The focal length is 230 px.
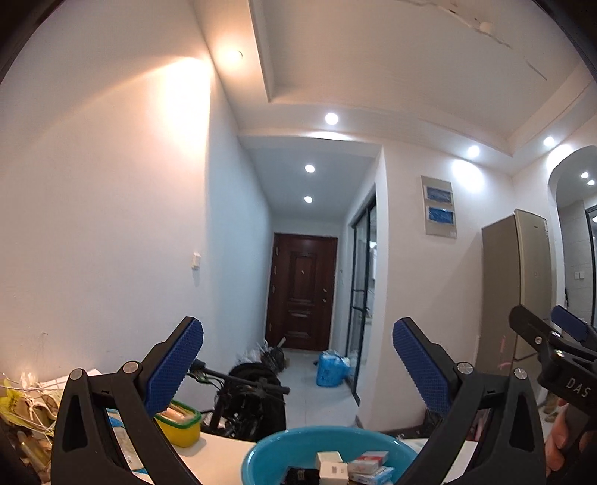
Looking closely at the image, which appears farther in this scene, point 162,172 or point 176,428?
point 162,172

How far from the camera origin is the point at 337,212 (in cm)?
372.4

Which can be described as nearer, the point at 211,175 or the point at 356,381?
the point at 211,175

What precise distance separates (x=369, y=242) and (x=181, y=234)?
6.465 feet

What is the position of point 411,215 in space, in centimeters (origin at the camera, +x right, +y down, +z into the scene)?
(86.8, -27.5, 158.5)

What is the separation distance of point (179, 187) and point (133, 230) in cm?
39.5

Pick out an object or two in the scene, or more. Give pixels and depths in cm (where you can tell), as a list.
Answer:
- blue basin (269, 451)
- green lid (179, 422): 37.2 cm
- bicycle (246, 396)

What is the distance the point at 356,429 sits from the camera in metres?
0.421

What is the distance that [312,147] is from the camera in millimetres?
1914

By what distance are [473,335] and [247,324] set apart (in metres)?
2.461

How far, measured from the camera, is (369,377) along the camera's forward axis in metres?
1.534

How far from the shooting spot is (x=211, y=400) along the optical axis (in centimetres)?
149.1

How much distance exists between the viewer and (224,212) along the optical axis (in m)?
1.752

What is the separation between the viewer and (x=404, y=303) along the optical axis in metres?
1.479

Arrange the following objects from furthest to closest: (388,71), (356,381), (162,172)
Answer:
1. (356,381)
2. (388,71)
3. (162,172)

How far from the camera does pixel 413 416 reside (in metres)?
1.301

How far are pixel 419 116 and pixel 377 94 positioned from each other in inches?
14.49

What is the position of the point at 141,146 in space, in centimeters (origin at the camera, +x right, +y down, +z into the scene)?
(-62.5, -42.1, 68.6)
